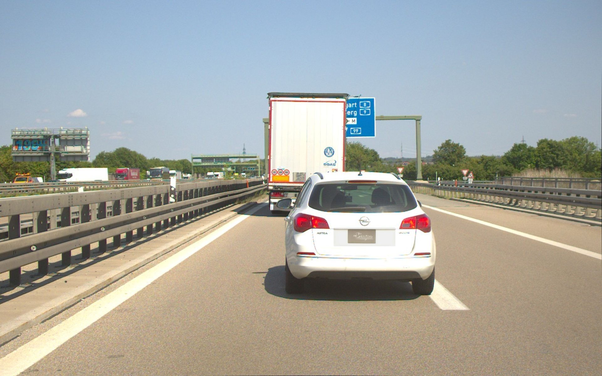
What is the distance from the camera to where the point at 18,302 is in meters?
11.5

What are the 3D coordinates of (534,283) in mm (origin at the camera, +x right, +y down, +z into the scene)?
(3201, 1335, 14609)

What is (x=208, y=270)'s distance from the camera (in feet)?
52.3

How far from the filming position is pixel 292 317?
36.2ft

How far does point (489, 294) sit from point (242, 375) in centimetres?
608

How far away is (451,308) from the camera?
11918 mm

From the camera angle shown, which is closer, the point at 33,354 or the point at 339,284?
the point at 33,354

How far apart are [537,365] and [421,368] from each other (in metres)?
0.99

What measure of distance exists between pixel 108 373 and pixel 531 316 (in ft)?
16.4

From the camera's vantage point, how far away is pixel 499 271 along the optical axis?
16207 mm

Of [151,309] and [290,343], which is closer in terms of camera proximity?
[290,343]

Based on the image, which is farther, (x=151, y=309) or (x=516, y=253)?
(x=516, y=253)

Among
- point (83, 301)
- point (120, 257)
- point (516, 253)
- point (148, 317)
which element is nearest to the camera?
point (148, 317)

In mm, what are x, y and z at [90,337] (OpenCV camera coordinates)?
(-1865, 1365, 9627)

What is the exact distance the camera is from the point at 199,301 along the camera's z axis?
12.3m

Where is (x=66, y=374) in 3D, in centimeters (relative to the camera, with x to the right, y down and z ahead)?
(-171, 139, 787)

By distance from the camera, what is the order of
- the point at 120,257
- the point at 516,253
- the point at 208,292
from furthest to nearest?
the point at 516,253 > the point at 120,257 > the point at 208,292

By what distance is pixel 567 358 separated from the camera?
8845 mm

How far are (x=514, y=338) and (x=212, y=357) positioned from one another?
2871 millimetres

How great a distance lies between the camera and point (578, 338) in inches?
383

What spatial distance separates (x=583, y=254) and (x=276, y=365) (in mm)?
12321

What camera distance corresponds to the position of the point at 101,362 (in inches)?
331

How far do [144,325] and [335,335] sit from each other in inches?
75.9
